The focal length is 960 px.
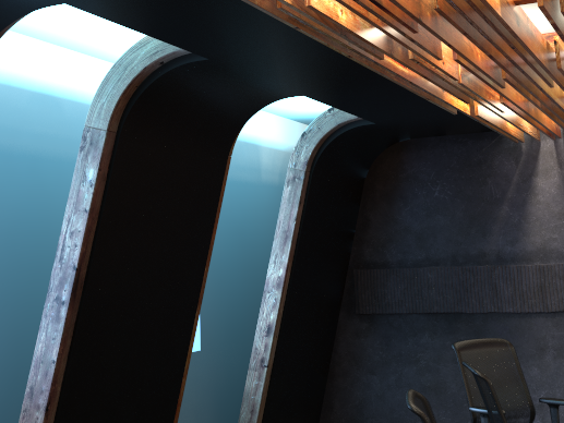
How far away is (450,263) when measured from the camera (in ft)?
32.9

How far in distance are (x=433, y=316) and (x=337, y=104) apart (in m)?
3.31

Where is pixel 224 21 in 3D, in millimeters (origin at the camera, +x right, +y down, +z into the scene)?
(-294, -970, 4836)

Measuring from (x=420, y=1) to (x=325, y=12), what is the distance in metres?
0.52

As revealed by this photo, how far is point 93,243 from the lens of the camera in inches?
236

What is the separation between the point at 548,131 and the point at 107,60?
4.19m

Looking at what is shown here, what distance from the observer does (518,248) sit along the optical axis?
32.1 ft

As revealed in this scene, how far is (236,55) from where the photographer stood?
5.65 metres

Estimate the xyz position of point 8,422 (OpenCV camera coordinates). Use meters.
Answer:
(-1.87, 1.42, 6.75)

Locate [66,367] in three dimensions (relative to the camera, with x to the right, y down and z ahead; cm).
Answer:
(-132, 94, 603)

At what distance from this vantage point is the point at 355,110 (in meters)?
7.96

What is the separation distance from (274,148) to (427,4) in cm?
668

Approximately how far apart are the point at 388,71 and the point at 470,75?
96 centimetres

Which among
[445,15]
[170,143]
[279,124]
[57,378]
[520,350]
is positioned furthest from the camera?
[279,124]

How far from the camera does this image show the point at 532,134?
9.25m

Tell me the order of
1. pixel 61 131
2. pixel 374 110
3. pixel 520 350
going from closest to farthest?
1. pixel 61 131
2. pixel 374 110
3. pixel 520 350

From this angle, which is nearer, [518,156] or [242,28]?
[242,28]

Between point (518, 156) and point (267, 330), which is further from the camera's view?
point (518, 156)

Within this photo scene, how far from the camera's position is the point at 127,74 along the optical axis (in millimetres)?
5828

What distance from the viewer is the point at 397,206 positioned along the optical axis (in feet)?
33.7

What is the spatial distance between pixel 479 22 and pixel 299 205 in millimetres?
4324

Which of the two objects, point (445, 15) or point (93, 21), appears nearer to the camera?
point (445, 15)

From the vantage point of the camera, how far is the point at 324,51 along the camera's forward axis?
18.6 ft
